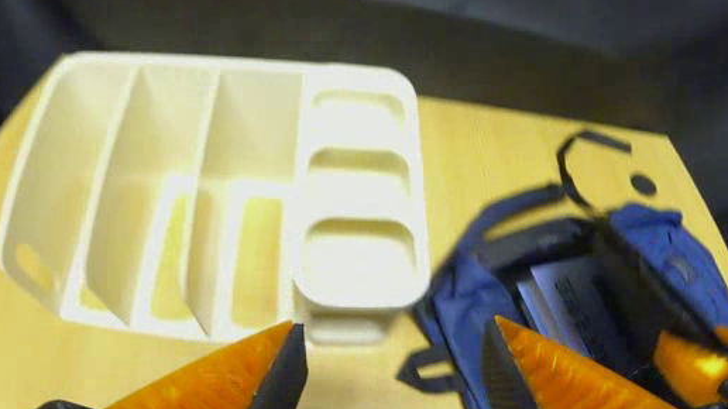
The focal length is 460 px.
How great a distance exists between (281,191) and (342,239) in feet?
0.627

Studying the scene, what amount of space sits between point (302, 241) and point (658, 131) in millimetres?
690

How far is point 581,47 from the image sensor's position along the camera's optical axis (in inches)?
20.92

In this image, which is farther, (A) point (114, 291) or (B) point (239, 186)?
(B) point (239, 186)

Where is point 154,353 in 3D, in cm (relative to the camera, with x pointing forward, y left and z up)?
(37.8, 20.2, -16.8)

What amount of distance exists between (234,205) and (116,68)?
210mm

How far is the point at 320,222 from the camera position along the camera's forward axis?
0.337 meters

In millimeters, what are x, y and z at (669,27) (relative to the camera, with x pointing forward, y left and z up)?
(453, -410, 258)

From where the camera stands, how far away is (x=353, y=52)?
1.988 feet

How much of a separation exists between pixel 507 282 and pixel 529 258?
36 millimetres

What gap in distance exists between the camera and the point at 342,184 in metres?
0.352

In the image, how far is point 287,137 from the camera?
449 mm

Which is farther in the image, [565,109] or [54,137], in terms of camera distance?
[565,109]

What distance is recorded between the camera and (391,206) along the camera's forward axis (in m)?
0.343

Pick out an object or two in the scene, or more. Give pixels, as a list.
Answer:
- light-covered book (560, 302)

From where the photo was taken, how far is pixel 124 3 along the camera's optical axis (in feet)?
1.773

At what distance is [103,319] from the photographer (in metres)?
0.383

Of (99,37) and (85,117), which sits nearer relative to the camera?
(85,117)
